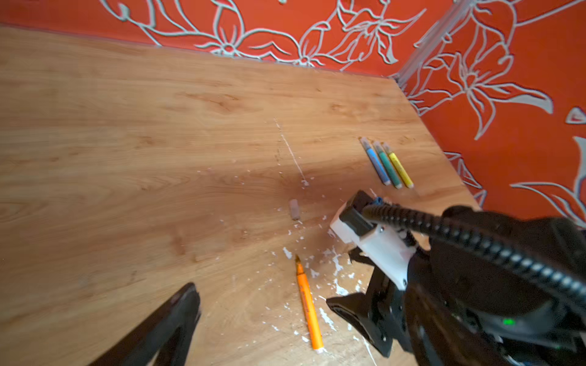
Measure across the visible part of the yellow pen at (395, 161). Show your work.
True span ~ 13.7 cm
Edges: (383, 143), (412, 188)
Span in pixels = sqrt((412 - 383)**2 + (188 - 143)**2) = 54 px
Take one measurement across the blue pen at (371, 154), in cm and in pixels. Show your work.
True span ~ 13.7 cm
Edges: (362, 137), (388, 184)
Span in pixels = sqrt((388 - 362)**2 + (184 - 137)**2) = 54 px
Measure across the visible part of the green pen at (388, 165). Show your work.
True span ~ 13.5 cm
Edges: (376, 141), (400, 188)
Span in pixels = sqrt((400 - 376)**2 + (188 - 141)**2) = 53 px
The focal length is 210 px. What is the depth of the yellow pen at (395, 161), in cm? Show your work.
Depth = focal length * true span / span in pixels = 210 * 13.7 / 54 = 53.3 cm
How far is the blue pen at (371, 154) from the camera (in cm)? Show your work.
Depth = focal length * true span / span in pixels = 210 * 13.7 / 54 = 53.3 cm
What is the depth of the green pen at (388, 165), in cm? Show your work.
Depth = focal length * true span / span in pixels = 210 * 13.5 / 53 = 53.5 cm
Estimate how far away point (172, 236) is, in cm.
30.3
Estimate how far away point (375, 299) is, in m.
0.206
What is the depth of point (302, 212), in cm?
39.8
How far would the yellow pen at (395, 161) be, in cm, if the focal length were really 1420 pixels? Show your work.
Depth = focal length * true span / span in pixels = 1420 * 13.7 / 54 = 360.3 cm
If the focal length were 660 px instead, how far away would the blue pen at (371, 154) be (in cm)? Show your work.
Depth = focal length * true span / span in pixels = 660 * 13.7 / 54 = 167.4 cm
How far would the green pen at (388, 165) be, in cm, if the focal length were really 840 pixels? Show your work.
Depth = focal length * true span / span in pixels = 840 * 13.5 / 53 = 214.0 cm
